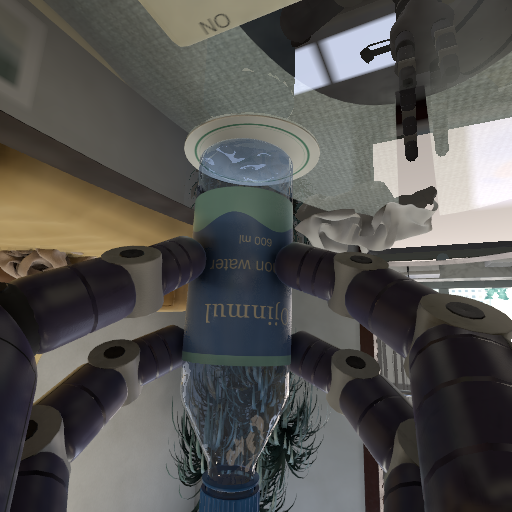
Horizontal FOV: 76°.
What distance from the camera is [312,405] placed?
2920 millimetres

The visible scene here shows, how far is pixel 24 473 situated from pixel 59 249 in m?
0.787

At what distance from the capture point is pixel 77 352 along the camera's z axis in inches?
82.86

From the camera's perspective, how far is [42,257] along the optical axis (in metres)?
0.785

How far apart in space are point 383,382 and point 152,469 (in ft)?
10.115

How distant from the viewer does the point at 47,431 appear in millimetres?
125

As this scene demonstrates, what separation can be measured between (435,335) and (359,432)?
0.080 m

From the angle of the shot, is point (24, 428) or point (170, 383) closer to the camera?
point (24, 428)

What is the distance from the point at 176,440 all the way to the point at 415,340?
129.88 inches

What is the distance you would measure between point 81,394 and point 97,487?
2685 mm

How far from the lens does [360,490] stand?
2629 mm

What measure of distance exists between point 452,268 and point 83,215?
2992 mm

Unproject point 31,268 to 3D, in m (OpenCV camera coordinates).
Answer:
(-0.558, 0.031, 0.820)

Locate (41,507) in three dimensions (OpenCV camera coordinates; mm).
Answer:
(-67, 78, 103)

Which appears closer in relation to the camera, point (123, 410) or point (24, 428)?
point (24, 428)

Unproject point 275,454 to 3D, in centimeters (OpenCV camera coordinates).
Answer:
(11.8, 120.0, 199.2)

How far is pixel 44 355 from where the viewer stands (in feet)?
6.291

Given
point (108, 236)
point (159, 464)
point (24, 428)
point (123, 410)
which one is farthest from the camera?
point (159, 464)

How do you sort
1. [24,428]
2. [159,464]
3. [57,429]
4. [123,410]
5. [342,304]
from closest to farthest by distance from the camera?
[24,428] < [57,429] < [342,304] < [123,410] < [159,464]

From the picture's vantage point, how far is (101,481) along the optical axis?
220.4 centimetres

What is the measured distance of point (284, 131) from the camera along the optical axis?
0.657ft

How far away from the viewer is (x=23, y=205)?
52.8cm

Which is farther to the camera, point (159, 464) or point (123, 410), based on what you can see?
point (159, 464)
